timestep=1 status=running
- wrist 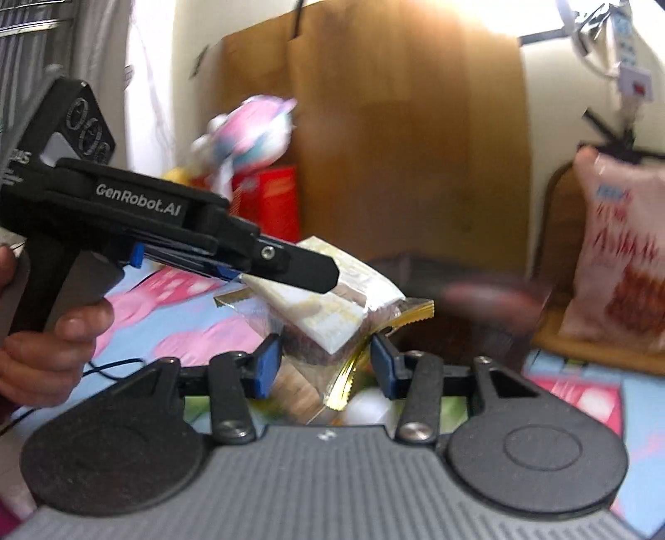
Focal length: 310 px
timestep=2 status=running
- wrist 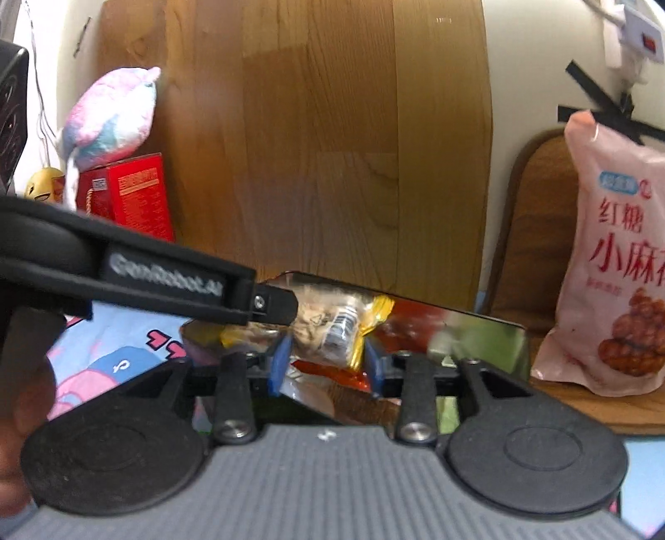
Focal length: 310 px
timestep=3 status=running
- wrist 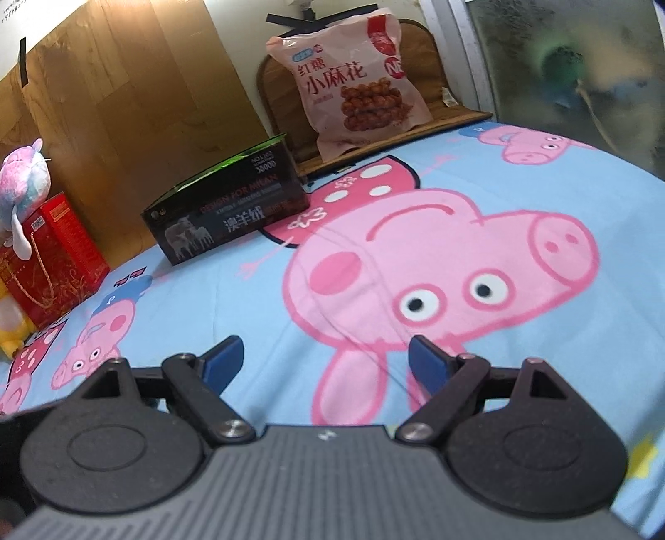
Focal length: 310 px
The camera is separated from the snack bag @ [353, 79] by 41.5 cm.
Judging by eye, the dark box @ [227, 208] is 33.9 cm from the camera.
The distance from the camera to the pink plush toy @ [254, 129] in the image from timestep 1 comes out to 46.8 cm.
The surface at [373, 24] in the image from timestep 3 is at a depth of 40.7 cm.
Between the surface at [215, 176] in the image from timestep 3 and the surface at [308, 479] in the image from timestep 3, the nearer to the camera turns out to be the surface at [308, 479] in the image from timestep 3.
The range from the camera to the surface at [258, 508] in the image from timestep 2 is 3.6 cm.
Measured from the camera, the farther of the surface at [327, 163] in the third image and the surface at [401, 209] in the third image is the surface at [327, 163] in the third image.
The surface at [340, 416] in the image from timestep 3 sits 13.9 cm from the camera.
